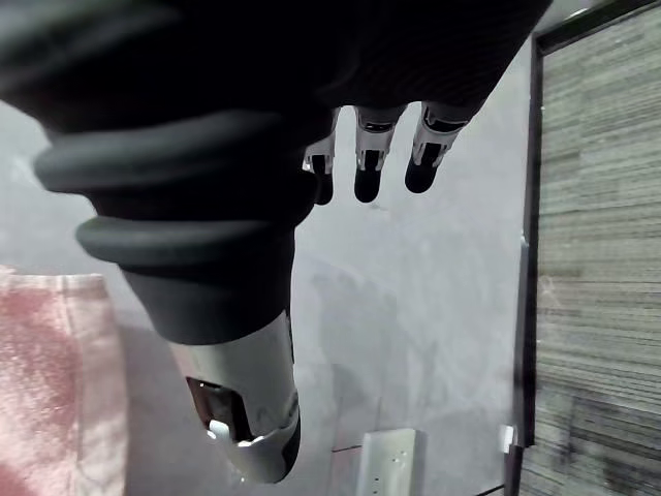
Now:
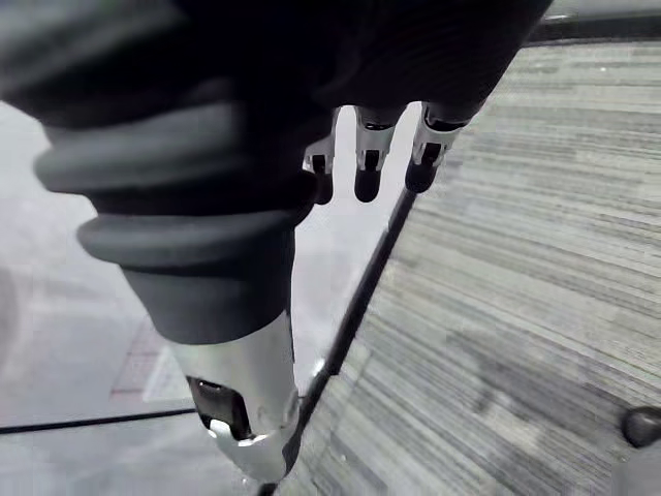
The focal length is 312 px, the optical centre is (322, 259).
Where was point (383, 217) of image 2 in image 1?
[517, 231]
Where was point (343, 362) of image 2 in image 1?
[535, 424]
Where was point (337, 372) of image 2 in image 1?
[532, 441]
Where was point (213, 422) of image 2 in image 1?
on the gripper
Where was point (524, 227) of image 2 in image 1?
out of view
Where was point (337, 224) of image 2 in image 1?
[481, 245]
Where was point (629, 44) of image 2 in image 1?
out of view
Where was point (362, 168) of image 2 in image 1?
on the gripper
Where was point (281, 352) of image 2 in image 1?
on the gripper
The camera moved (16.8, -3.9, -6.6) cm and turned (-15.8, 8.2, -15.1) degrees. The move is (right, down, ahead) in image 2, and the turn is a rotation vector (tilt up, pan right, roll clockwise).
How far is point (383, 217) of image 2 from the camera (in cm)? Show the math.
In image 1: (517, 231)
Lens distortion: small
With the camera's turn undone = (517, 231) rotated by (15.8, -8.2, 15.1) degrees = (478, 192)
Parallax in x = 478 − 383 = 95 px
Pixels from centre = 478 − 322 = 156 px
Depth = (focal length × move right − pixels from centre × move ahead) ÷ parallax = (312 × 16.8 − 156 × (-6.6)) ÷ 95 = (5241.6 − (-1029.6)) ÷ 95 = 6271.2 ÷ 95 = 66.0 cm
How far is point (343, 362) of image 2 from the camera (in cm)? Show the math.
In image 1: (535, 424)
Lens distortion: small
With the camera's turn undone = (535, 424) rotated by (15.8, -8.2, 15.1) degrees = (426, 354)
Parallax in x = 426 − 343 = 83 px
Pixels from centre = 426 − 322 = 104 px
Depth = (focal length × move right − pixels from centre × move ahead) ÷ parallax = (312 × 16.8 − 104 × (-6.6)) ÷ 83 = (5241.6 − (-686.4)) ÷ 83 = 5928 ÷ 83 = 71.4 cm
